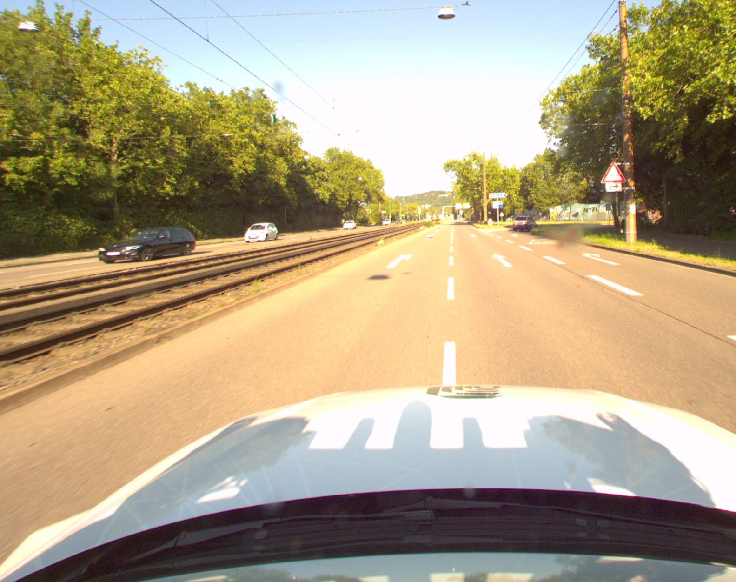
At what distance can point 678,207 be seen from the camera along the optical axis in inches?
935

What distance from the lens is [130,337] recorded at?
21.2 feet

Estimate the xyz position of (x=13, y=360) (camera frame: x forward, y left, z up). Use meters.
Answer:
(5.80, 3.62, -0.64)

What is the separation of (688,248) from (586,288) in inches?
443

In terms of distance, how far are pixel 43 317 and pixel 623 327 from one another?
852cm

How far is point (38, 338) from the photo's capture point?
279 inches

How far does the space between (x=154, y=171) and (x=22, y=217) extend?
15.2 meters

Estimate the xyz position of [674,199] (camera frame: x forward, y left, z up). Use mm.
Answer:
(23843, -18555, 5219)

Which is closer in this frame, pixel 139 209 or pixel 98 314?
pixel 98 314

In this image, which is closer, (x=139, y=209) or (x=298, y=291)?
(x=298, y=291)

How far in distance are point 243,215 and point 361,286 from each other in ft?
167

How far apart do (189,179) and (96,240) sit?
9.67m

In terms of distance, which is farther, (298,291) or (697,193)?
(697,193)

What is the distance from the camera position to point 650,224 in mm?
31457

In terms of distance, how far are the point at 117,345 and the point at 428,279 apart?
677 cm

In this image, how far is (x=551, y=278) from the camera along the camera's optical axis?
1037 centimetres

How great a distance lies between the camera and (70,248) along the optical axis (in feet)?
110

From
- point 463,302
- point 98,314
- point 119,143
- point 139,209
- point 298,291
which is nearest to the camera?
point 463,302

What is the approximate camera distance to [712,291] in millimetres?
7753

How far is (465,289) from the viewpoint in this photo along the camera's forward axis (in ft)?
31.3

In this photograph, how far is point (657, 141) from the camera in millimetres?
21477

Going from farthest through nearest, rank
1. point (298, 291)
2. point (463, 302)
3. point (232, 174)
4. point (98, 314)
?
point (232, 174) → point (298, 291) → point (98, 314) → point (463, 302)

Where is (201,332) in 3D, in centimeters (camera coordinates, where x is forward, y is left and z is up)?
(684, 214, -49)
